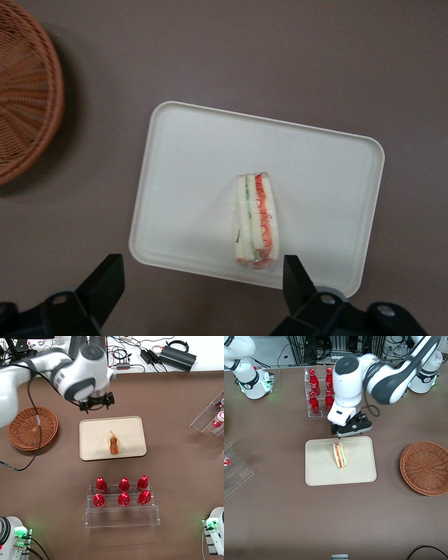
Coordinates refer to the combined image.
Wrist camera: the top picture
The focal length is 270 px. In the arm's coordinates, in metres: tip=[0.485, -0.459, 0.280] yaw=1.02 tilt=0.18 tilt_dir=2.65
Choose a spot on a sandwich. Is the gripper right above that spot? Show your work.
Sandwich: pixel (257, 221)
Going straight down, the gripper lands at: (219, 206)
Error right in the picture ≈ 0.054 m
Error up in the picture ≈ -0.015 m
Picture right, in the arm's axes = (cos(yaw), sin(yaw)) = (cos(1.02), sin(1.02)) = (0.523, 0.852)
Picture up, in the arm's axes = (-sin(yaw), cos(yaw)) = (-0.852, 0.523)
Move = error right * picture right + error up * picture up = 0.054 * (0.523, 0.852) + (-0.015) * (-0.852, 0.523) = (0.041, 0.038) m
New position = tip + move = (0.485, -0.459) + (0.041, 0.038) = (0.526, -0.421) m
Distance to move = sqrt(0.041^2 + 0.038^2) = 0.056 m
Lined up (within 0.02 m)? 0.056 >= 0.02, so no
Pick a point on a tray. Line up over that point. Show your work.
Tray: pixel (182, 175)
Going straight down, the gripper lands at: (219, 206)
Error right in the picture ≈ -0.060 m
Error up in the picture ≈ 0.052 m
Picture right, in the arm's axes = (cos(yaw), sin(yaw)) = (cos(1.02), sin(1.02)) = (0.523, 0.852)
Picture up, in the arm's axes = (-sin(yaw), cos(yaw)) = (-0.852, 0.523)
Move = error right * picture right + error up * picture up = -0.060 * (0.523, 0.852) + 0.052 * (-0.852, 0.523) = (-0.076, -0.024) m
New position = tip + move = (0.485, -0.459) + (-0.076, -0.024) = (0.409, -0.483) m
Distance to move = sqrt((-0.076)^2 + (-0.024)^2) = 0.080 m
Lined up to begin with (within 0.02 m)? 0.080 >= 0.02, so no
